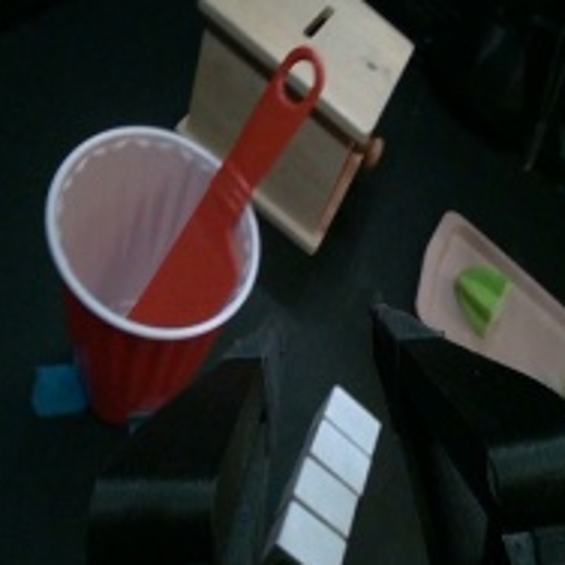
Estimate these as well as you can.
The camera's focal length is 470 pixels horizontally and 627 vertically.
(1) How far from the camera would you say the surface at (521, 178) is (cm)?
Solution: 62.4cm
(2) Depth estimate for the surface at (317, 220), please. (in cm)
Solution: 40.2cm
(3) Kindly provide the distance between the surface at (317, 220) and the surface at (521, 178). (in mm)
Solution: 380mm
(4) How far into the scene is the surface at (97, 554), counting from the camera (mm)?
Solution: 72mm
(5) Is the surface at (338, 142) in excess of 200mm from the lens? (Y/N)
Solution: Y
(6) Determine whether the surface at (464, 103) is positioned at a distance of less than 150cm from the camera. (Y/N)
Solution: Y
